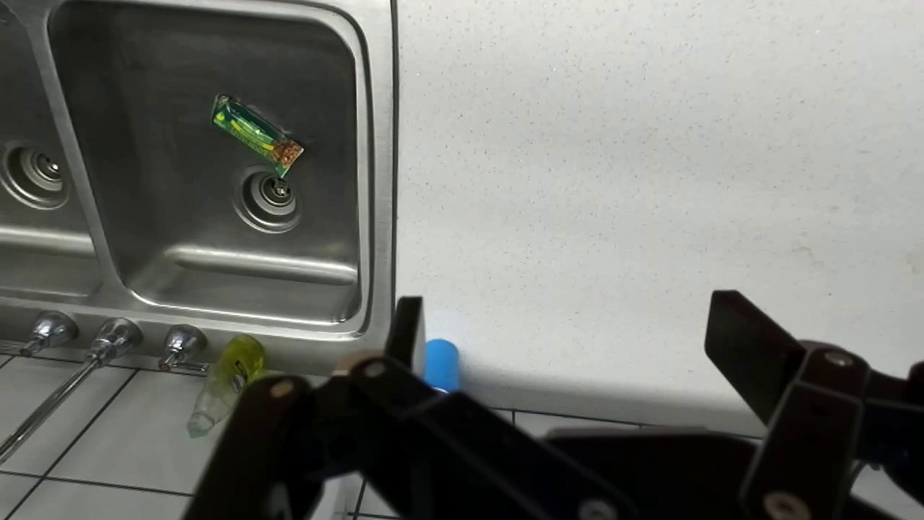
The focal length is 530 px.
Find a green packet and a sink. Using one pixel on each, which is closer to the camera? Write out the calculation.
Green packet: pixel (248, 132), depth ≈ 76.3 cm
Sink: pixel (382, 180), depth ≈ 65.7 cm
Comparison: 65.7 < 76.3
Answer: sink
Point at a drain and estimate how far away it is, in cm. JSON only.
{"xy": [266, 205], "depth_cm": 85.6}
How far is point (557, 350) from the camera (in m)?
0.773
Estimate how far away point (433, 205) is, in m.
0.672
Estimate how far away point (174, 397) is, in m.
0.774
